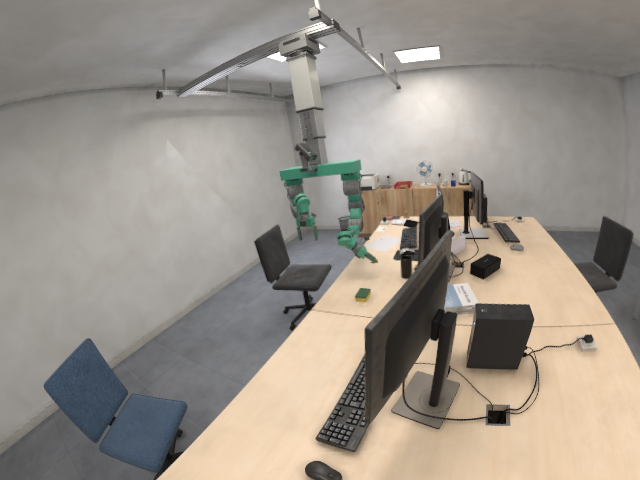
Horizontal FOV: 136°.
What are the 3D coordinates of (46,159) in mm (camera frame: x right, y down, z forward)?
(-2376, -699, 1407)

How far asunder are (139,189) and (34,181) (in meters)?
1.162

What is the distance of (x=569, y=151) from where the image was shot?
9.229ft

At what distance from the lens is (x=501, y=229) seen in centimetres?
192.0

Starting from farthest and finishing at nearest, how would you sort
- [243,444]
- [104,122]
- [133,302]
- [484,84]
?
[484,84], [133,302], [104,122], [243,444]

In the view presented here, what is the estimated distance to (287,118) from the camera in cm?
477.2

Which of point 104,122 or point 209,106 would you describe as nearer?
point 104,122

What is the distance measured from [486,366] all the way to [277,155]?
4450 millimetres

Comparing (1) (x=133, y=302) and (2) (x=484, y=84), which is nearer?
(1) (x=133, y=302)

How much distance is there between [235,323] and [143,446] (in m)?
1.808

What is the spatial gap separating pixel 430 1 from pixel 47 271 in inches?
152.89

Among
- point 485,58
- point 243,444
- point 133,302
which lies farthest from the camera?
point 485,58

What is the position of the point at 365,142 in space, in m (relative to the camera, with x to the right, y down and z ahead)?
(0.774, -1.658, 4.354)

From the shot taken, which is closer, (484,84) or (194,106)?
(194,106)

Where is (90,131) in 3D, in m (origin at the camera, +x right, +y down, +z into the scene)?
(-2.184, -1.033, 1.769)

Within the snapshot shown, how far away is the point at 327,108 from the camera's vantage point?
440.2cm

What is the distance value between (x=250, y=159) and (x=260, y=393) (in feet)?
11.940

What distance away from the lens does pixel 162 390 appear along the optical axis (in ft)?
5.695

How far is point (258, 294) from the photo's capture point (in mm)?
3180

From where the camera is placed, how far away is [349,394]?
32.02 inches

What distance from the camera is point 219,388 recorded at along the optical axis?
69.92 inches

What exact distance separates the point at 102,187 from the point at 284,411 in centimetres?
253.6

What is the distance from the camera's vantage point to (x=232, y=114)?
3512 millimetres
